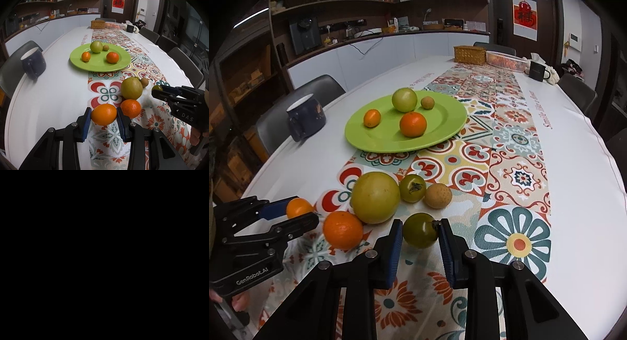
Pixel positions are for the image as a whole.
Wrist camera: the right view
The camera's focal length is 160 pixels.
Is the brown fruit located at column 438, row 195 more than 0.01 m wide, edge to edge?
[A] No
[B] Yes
B
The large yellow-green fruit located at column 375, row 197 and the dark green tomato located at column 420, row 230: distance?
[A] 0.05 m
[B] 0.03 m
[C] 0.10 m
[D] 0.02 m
A
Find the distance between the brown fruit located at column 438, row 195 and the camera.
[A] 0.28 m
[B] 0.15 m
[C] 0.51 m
B
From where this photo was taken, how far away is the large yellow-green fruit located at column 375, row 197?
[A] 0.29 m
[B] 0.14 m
B
